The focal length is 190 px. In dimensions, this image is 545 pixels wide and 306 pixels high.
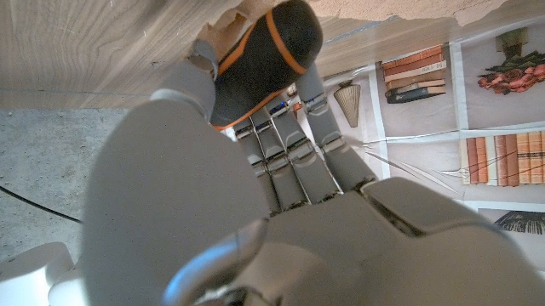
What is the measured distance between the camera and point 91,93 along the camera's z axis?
465mm

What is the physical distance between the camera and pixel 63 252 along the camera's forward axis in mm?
288

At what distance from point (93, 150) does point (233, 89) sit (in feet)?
2.515

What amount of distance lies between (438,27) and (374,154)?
1.017ft

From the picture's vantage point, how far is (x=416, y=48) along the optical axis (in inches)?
17.60

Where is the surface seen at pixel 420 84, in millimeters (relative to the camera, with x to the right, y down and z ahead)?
(382, -169, 476)

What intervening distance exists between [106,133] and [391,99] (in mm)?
912

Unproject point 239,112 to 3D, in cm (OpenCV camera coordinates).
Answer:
(-1.9, -2.8, 12.6)

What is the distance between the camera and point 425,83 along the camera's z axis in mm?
471

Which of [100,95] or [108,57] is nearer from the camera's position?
[108,57]

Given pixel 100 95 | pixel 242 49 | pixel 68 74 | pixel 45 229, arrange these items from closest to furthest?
pixel 242 49 < pixel 68 74 < pixel 100 95 < pixel 45 229

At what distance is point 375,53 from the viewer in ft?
1.448

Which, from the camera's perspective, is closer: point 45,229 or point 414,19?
point 414,19

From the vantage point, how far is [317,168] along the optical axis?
11.3cm

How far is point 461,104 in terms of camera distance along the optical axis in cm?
43.6

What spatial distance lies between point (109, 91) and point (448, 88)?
81.6 centimetres

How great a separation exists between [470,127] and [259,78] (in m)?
0.569

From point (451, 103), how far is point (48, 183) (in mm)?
1103

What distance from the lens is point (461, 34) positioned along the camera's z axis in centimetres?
39.4

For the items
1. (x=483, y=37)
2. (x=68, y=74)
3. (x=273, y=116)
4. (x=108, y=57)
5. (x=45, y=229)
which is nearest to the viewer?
(x=273, y=116)

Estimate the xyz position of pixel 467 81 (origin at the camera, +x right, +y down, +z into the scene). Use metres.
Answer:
(0.448, -0.158, 0.425)

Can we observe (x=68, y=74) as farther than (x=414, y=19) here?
Yes

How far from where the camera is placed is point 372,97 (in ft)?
1.763
